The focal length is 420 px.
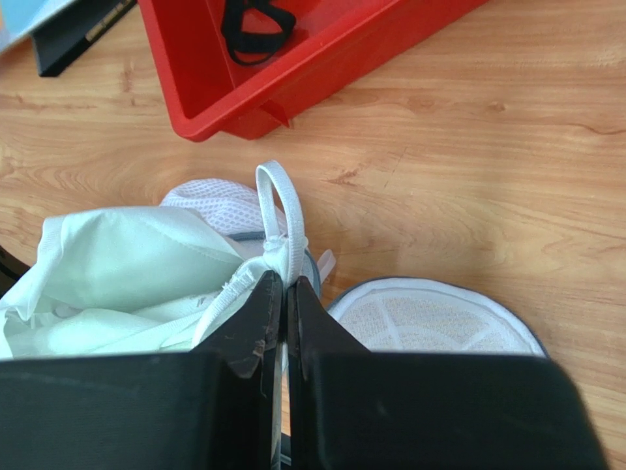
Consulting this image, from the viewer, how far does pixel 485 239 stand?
0.276 metres

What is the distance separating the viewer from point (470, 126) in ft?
0.935

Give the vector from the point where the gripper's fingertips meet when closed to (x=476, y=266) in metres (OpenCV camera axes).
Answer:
(0.114, 0.003, 0.127)

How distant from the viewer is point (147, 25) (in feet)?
1.043

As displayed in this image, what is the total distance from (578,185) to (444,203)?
0.076m

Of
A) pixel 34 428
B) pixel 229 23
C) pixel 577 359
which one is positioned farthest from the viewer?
pixel 229 23

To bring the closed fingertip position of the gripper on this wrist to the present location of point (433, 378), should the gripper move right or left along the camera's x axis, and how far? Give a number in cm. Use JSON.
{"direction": "right", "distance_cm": 1.9}

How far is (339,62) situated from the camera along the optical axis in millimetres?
290

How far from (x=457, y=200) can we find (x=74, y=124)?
43.5 cm

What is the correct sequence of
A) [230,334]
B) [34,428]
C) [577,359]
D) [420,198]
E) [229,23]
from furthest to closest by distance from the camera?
1. [229,23]
2. [420,198]
3. [577,359]
4. [230,334]
5. [34,428]

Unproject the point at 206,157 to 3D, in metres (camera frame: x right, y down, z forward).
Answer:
(-0.099, -0.071, 0.383)

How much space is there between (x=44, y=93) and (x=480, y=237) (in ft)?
1.760

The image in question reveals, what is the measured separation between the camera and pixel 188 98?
30.7 cm

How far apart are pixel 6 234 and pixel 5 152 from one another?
4.42 inches

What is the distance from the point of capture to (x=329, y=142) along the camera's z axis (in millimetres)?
329

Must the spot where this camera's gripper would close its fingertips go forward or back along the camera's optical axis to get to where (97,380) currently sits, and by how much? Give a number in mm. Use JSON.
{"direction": "back", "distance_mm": 117}

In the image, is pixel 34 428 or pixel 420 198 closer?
pixel 34 428

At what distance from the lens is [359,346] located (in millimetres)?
84

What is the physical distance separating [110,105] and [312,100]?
25.7 cm

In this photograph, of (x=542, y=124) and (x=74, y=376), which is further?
(x=542, y=124)

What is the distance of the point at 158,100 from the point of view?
416 mm

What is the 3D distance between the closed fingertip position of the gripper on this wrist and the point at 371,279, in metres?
0.165

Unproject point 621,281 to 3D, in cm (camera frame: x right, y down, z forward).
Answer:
(17.2, 2.6, 24.4)

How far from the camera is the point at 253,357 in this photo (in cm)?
7.5

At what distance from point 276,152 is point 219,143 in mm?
63

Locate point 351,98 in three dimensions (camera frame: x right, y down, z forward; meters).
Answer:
(0.029, -0.105, 0.323)

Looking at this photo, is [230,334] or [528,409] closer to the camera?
[528,409]
